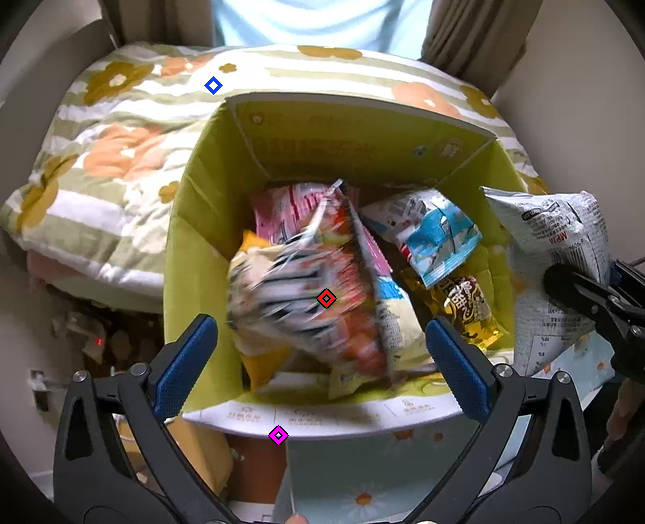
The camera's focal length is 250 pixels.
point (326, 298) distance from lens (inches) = 6
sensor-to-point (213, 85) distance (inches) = 25
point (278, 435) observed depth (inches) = 4
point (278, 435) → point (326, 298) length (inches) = 3
